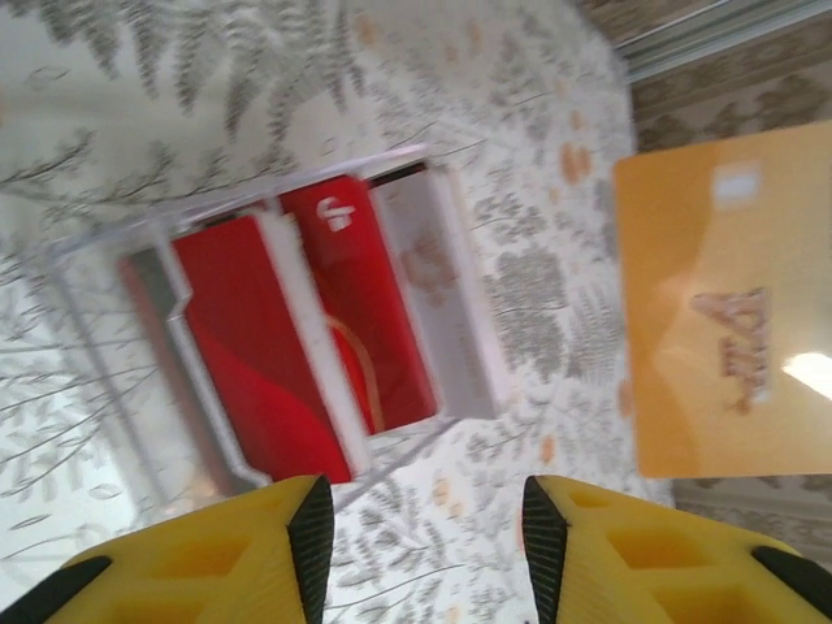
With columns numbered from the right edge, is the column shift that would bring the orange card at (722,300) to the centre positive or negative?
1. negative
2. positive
2. positive
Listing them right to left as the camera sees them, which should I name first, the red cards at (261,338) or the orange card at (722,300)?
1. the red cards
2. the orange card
2. the orange card
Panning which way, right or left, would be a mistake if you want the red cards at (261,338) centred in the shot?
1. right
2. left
1. right
